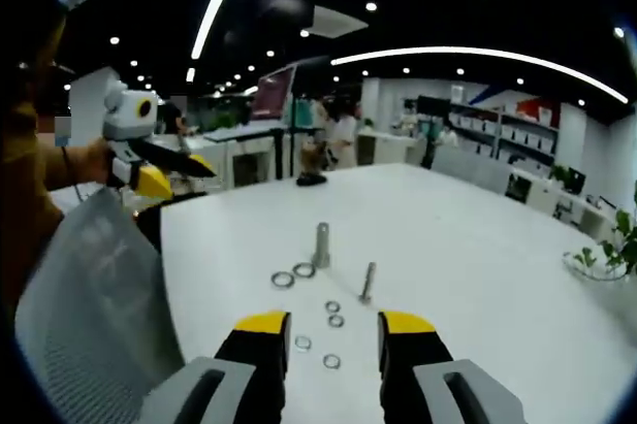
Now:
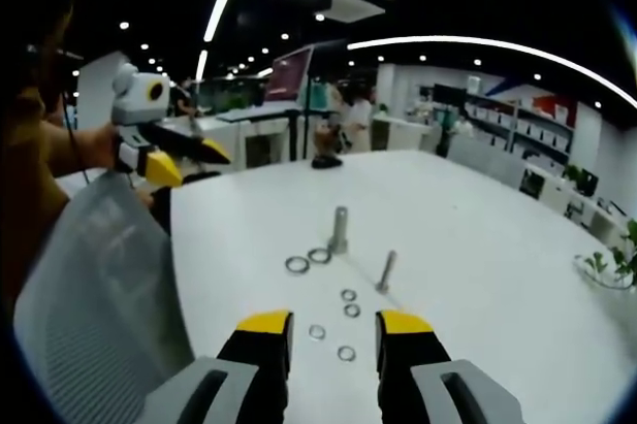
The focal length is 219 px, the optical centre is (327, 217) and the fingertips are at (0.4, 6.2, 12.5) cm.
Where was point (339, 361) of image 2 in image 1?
[325, 369]
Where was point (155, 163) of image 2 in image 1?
[147, 177]
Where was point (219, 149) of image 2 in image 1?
[207, 165]
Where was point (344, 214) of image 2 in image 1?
[326, 229]
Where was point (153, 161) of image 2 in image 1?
[145, 175]
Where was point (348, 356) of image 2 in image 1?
[333, 364]
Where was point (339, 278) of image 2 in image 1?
[322, 291]
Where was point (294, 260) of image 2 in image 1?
[280, 275]
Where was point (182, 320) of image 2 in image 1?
[174, 333]
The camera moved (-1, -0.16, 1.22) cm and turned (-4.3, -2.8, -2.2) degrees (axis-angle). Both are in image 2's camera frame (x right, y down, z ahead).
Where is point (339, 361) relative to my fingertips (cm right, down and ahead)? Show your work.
Match in image 1: (325, 369)
Lens distortion: too large to triangulate
Estimated depth: about 17.4 cm
Right of the camera: about 1.2 cm
Down from the camera: about 13.6 cm
From the fingertips = (right, down, depth) - fingertips = (1.2, 13.6, 17.4) - (0.4, 6.2, 12.5) = (0.8, 7.4, 4.9) cm
Is that point where the fingertips would close? no
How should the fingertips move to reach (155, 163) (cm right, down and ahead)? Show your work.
Match in image 1: (147, 177)
Lens distortion: too large to triangulate
Estimated depth: about 14.9 cm
Right of the camera: about -15.5 cm
Down from the camera: about -4.9 cm
From the fingertips = (right, down, depth) - fingertips = (-15.5, -4.9, 14.9) - (0.4, 6.2, 12.5) = (-15.9, -11.1, 2.4) cm
Is that point where the fingertips would close? no
